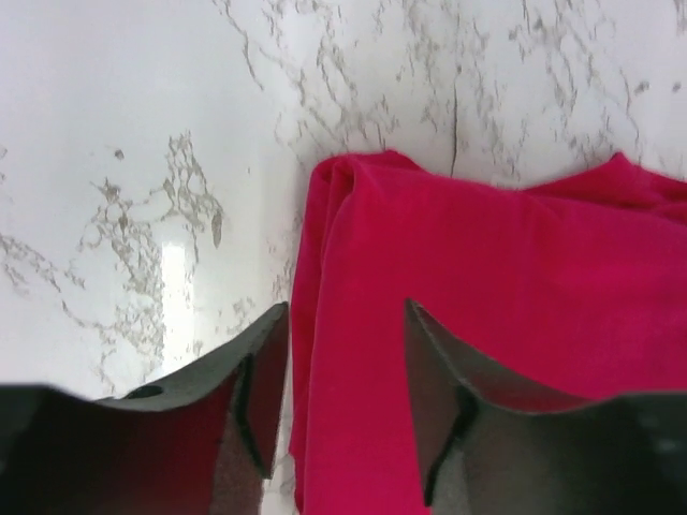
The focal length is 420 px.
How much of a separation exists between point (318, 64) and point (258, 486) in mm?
206

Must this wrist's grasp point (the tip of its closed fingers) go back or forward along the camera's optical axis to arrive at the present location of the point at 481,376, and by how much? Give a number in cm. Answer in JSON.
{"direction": "back", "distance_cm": 6.7}

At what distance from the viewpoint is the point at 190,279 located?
0.232 m

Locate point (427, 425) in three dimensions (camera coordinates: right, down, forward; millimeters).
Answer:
(19, 41, 103)

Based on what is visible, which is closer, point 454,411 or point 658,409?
point 658,409

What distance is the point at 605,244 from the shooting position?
0.247 metres

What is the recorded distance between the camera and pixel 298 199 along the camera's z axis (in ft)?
0.776

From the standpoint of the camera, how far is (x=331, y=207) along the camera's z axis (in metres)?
0.224

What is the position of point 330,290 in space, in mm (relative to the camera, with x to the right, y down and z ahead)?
(-10, 16, 218)

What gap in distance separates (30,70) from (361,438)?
0.248 metres

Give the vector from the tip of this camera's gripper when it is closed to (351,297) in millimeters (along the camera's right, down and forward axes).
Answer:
(3, 2, 71)

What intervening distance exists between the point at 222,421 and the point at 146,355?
0.189 m

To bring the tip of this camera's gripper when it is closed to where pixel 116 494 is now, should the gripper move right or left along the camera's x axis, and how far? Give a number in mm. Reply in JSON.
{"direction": "left", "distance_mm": 24}

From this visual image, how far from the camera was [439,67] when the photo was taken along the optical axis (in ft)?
0.786

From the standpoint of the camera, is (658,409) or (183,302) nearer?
(658,409)

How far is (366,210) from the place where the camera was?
216mm

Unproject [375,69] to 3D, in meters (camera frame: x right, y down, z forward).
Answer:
(0.014, -0.106, 0.234)

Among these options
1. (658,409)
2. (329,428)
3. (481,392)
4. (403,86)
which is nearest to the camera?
(658,409)

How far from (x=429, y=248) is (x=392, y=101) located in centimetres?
8.6

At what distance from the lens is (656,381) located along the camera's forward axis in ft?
0.911

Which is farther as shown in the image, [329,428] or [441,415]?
[329,428]

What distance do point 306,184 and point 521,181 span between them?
5.20 inches

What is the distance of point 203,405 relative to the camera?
2.56 inches

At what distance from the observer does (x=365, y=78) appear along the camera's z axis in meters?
0.233

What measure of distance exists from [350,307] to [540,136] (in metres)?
0.158

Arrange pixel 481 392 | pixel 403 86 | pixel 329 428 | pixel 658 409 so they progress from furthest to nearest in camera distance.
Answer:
pixel 403 86
pixel 329 428
pixel 481 392
pixel 658 409

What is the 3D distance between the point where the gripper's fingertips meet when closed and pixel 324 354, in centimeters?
7.4
